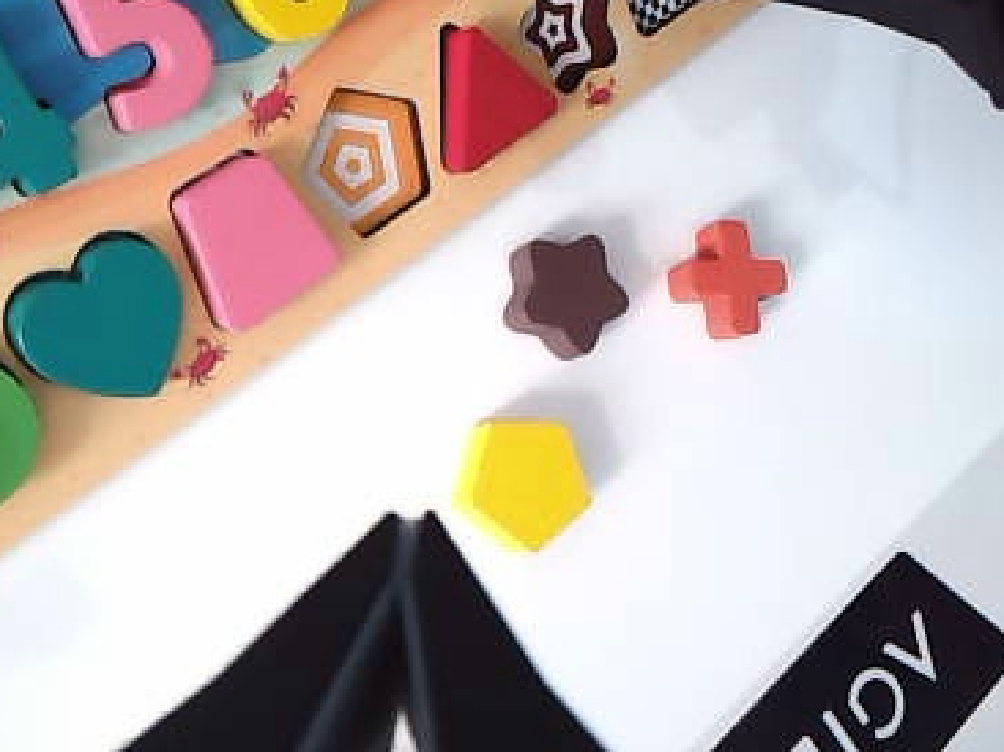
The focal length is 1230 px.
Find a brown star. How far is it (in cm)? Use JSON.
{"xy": [564, 304], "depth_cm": 33.1}
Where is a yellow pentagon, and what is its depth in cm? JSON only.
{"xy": [521, 490], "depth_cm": 31.6}
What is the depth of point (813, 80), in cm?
39.4
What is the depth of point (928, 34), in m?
0.301
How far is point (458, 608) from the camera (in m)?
0.112
